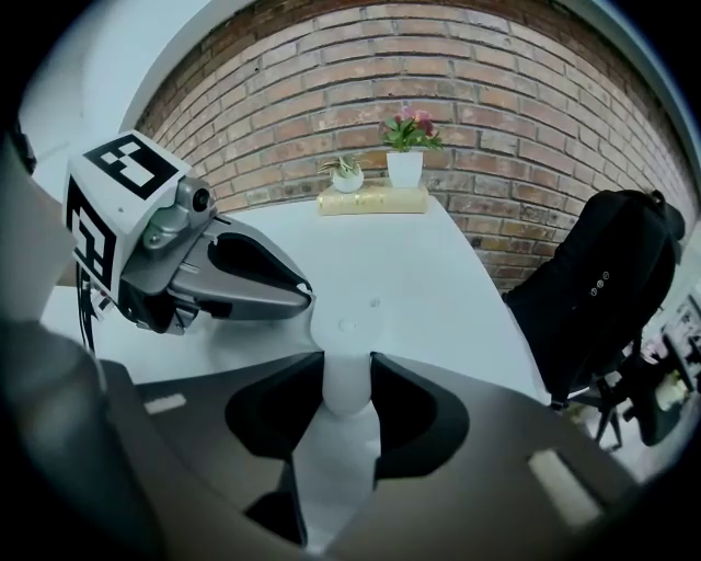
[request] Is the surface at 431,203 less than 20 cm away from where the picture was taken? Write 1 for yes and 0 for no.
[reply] 0
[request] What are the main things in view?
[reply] Two grippers, a white table, potted plants, a wall, a black backpack and a white object
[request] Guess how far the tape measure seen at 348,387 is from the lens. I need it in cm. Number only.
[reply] 9.5
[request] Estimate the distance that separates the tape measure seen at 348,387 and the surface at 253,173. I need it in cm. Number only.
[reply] 63.2
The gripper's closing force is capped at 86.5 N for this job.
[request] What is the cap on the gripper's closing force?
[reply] The gripper's closing force is capped at 86.5 N.
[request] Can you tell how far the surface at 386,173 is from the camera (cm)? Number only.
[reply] 39.4
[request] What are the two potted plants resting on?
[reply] A yellowish, book-like block on the table
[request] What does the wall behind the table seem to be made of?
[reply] Brick
